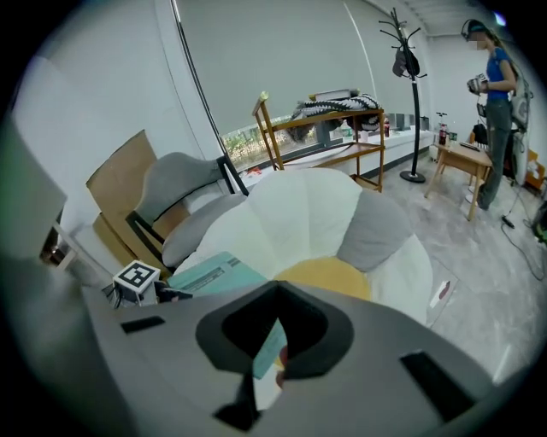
(1) How far is the spot at pixel (350, 195) to the spot at pixel (337, 253)? (Unit: centimetres) Just the number.
Solution: 23.4
(2) Camera distance of the spot at pixel (350, 195)? (Unit: centimetres) Just the number.
Solution: 46.8
(3) What's the distance from my viewpoint to the spot at pixel (372, 148)? (Unit: centimetres) Just the number.
Solution: 57.9
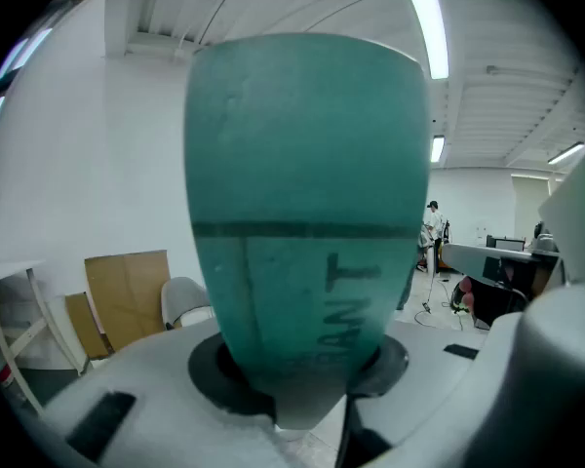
(4) How far is the spot at pixel (175, 245) to the spot at pixel (173, 290)? (Unit: centimetres) Just the number.
Solution: 31.6
(5) Camera distance of the spot at pixel (179, 136)? (Unit: centimetres) Just the number.
Solution: 84.9
(6) What's the distance from my viewpoint to the spot at pixel (173, 290)? (Unit: centimetres) Just the number.
Solution: 80.0
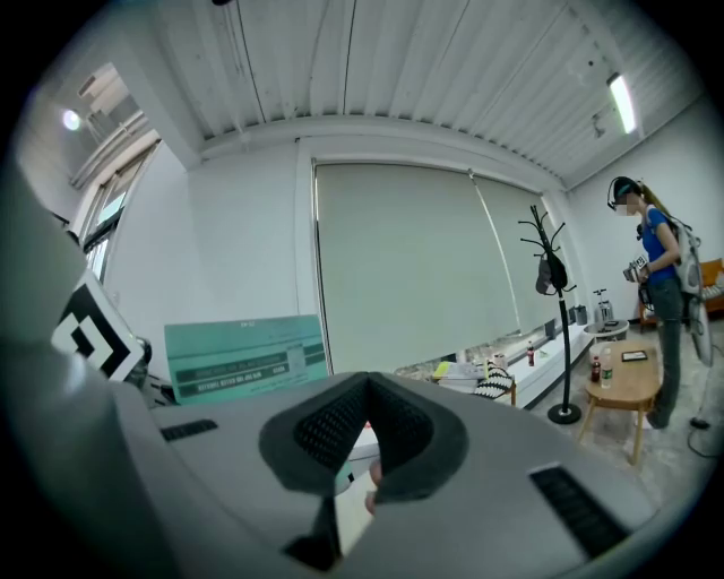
(7) How far is the spot at pixel (324, 294) to the spot at pixel (298, 158)? (Unit: centimetres) Just the number.
Solution: 107.8
(8) Camera distance of the spot at pixel (298, 158)? (Unit: centimetres) Just the number.
Solution: 107.6
(9) What's the distance from my viewpoint to the spot at pixel (398, 162)? (Unit: centimetres) Just the number.
Solution: 137.4
